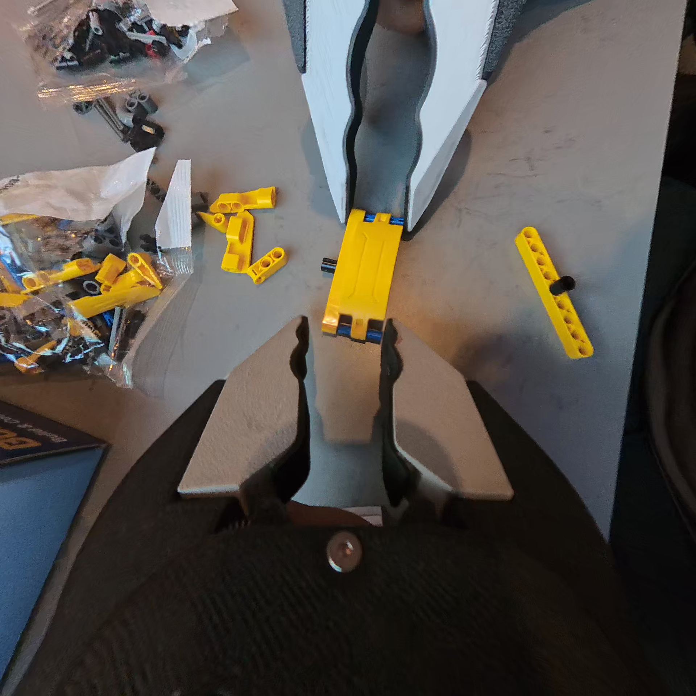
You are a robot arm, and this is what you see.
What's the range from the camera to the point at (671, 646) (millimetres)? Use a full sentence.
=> The distance from the camera to the point at (671, 646) is 210 millimetres.
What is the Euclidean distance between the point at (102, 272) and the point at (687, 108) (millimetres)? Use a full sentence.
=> The real-world distance between the point at (102, 272) and the point at (687, 108) is approximately 745 millimetres.
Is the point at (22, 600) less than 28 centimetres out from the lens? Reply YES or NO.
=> YES.
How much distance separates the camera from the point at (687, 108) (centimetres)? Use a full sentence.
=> The camera is separated from the point at (687, 108) by 42.4 centimetres.
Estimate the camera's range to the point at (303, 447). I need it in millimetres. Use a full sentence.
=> The distance from the camera to the point at (303, 447) is 74 millimetres.
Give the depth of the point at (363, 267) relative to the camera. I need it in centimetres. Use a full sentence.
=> The point at (363, 267) is at a depth of 15.0 centimetres.
